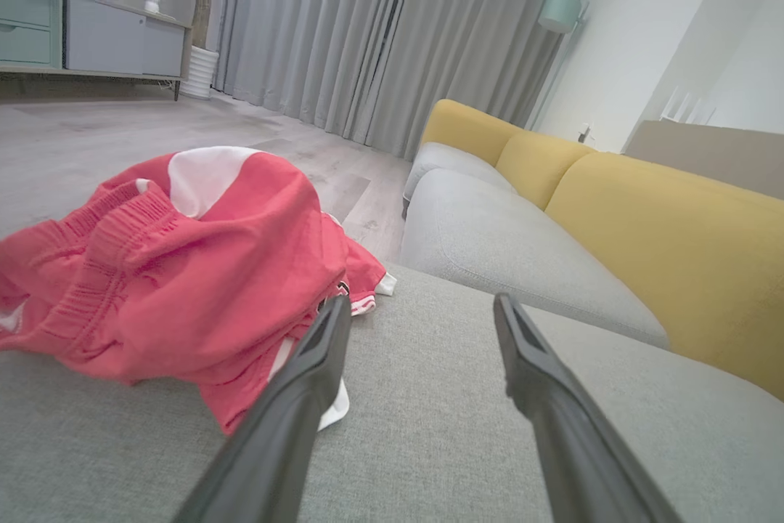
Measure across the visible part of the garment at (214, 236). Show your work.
True size ≈ 15.2 cm
Opposite edges: (67, 366), (294, 167)
Size in the image = √((294 − 67)² + (366 − 167)²) = 302 px
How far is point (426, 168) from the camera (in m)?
1.74
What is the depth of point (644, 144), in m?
1.63
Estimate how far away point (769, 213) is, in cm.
70.7
